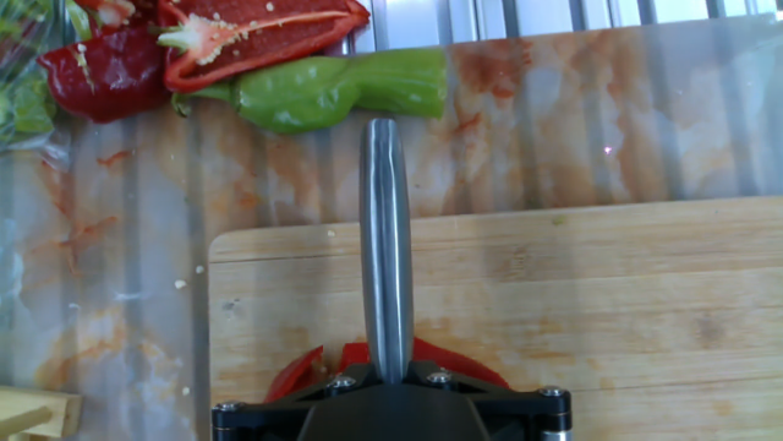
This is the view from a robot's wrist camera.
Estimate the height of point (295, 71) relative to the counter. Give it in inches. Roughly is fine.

Its height is 1 in.

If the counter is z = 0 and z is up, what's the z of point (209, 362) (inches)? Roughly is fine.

It's 0 in up.

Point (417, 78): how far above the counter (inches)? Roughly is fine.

Its height is 1 in.

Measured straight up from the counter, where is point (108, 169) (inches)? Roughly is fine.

It's 0 in up.

